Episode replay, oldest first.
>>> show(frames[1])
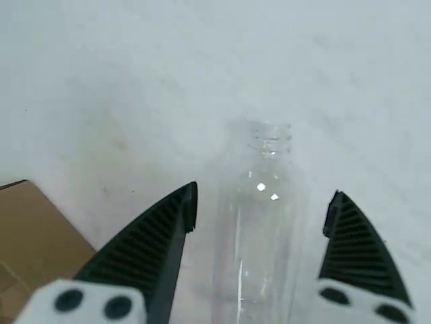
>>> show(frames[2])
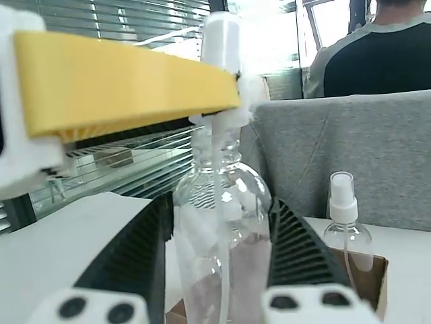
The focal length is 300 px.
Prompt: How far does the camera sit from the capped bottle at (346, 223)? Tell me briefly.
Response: It's about 28 centimetres away.

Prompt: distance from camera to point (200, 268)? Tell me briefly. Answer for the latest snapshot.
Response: That's 13 centimetres.

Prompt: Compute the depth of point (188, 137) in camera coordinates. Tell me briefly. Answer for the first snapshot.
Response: Roughly 18 centimetres from the viewpoint.

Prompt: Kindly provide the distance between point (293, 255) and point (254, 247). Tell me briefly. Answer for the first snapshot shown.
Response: They're about 2 centimetres apart.

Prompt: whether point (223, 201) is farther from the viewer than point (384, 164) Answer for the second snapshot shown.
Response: nope

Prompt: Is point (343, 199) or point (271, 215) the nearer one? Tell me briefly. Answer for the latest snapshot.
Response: Going with point (271, 215).

